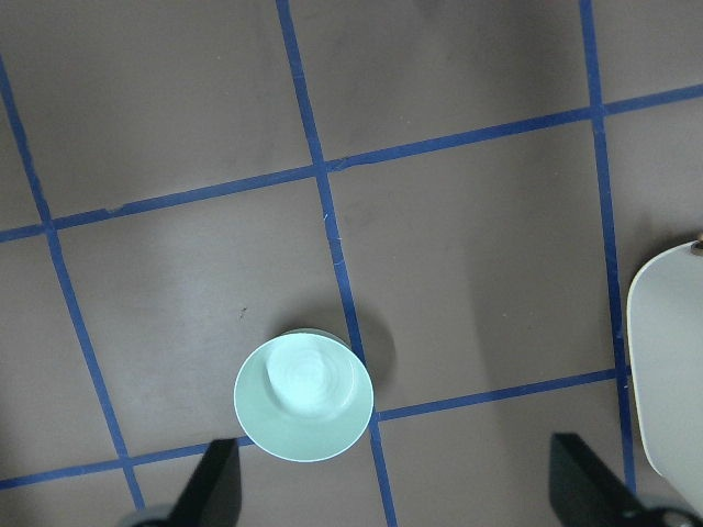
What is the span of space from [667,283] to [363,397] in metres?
0.288

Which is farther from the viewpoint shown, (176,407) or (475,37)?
(176,407)

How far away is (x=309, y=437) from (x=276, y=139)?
271mm

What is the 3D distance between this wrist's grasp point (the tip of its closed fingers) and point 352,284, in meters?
0.303

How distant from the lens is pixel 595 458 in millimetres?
127

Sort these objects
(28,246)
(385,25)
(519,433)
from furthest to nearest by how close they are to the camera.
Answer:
(519,433), (28,246), (385,25)

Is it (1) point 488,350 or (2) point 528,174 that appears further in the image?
(1) point 488,350

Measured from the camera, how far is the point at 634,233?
0.450 meters

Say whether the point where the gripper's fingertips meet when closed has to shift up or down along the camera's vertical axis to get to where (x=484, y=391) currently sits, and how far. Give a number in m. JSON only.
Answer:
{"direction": "down", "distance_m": 0.065}

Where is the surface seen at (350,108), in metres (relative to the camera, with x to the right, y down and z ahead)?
(-0.006, -0.128, 0.427)

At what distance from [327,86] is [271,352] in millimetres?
242

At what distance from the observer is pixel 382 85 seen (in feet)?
1.388

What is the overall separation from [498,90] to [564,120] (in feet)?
0.203

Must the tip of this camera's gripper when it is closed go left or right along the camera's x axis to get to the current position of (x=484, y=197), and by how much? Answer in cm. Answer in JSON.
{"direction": "right", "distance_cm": 10.0}

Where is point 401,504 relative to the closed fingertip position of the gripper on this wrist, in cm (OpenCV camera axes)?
(3.3, 18.5, 34.8)

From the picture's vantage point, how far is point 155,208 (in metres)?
0.445

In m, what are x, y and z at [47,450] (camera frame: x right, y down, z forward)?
(-0.304, 0.187, 0.495)

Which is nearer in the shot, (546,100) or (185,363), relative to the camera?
(546,100)

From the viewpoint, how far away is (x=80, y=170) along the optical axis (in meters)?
0.438

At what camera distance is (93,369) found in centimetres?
47.7

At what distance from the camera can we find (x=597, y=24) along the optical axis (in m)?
0.413

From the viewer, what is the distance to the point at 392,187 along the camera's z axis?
441 mm

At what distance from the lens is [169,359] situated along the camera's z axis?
475mm

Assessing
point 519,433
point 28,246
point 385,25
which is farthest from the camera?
point 519,433

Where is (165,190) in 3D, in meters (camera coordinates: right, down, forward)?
(-0.168, -0.061, 0.442)

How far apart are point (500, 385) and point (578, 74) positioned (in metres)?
0.285

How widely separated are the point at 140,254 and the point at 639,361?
465 mm
